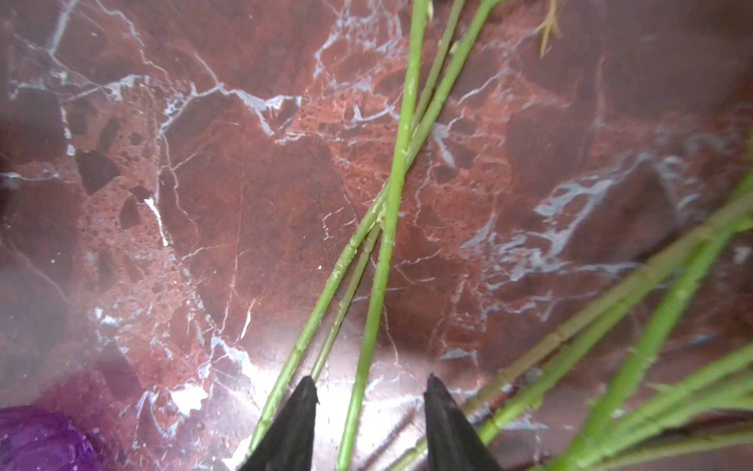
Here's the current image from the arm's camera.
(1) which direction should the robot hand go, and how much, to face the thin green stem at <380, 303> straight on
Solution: 0.8 cm right and 0.9 cm up.
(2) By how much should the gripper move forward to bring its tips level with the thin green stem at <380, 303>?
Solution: 3.3 cm.
